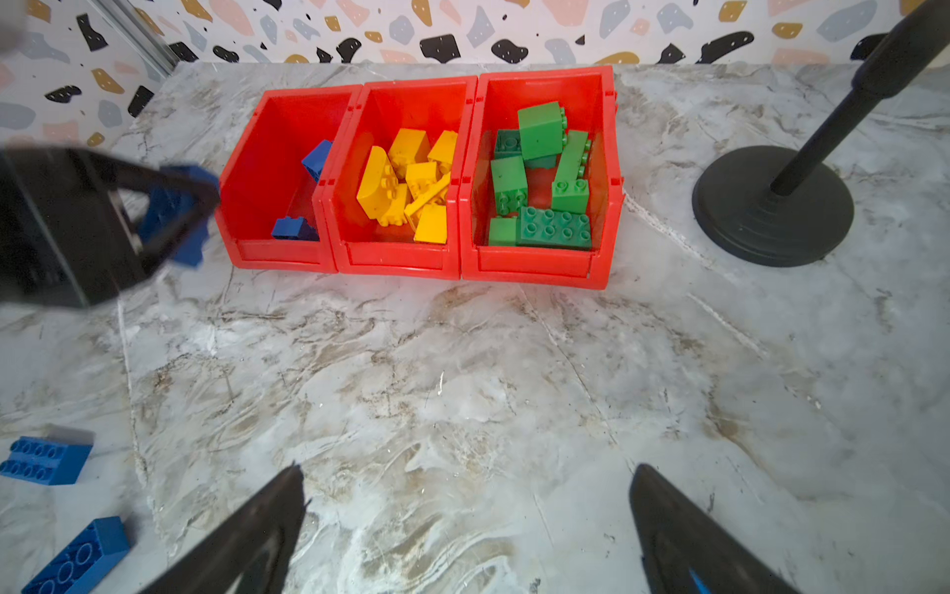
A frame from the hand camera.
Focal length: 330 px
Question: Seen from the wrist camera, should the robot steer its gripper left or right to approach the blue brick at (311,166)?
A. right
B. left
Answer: B

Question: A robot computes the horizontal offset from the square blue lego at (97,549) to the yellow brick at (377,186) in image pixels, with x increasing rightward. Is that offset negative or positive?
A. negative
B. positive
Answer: B

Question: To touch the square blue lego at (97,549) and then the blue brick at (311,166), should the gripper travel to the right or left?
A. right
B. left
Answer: A

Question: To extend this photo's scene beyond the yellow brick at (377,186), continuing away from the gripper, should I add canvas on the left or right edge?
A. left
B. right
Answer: A

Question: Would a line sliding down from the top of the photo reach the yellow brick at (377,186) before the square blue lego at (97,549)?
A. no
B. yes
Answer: B

